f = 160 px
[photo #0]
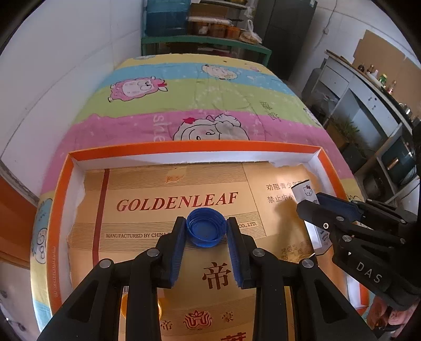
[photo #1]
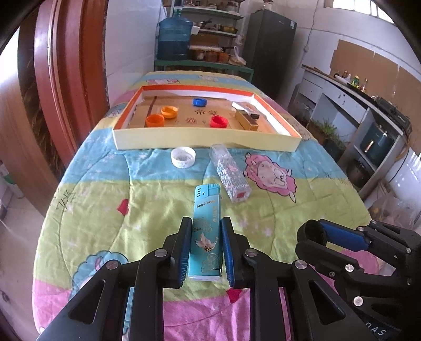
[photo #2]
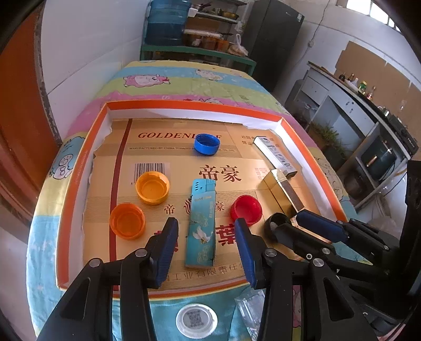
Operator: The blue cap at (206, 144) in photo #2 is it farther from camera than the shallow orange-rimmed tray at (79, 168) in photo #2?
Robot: Yes
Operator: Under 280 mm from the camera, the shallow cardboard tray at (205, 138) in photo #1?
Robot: Yes
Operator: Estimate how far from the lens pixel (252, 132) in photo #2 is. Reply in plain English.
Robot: Pixel (252, 132) in photo #2 is at a depth of 258 mm.
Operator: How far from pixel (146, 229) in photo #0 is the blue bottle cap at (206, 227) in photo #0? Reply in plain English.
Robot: A straight line from the blue bottle cap at (206, 227) in photo #0 to pixel (146, 229) in photo #0 would be 50 mm long.
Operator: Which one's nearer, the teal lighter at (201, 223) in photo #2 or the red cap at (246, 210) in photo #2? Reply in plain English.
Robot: Of the teal lighter at (201, 223) in photo #2 and the red cap at (246, 210) in photo #2, the lower depth value goes to the teal lighter.
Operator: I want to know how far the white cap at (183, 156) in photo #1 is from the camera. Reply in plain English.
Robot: From where the picture was taken, the white cap at (183, 156) in photo #1 is about 210 mm away.
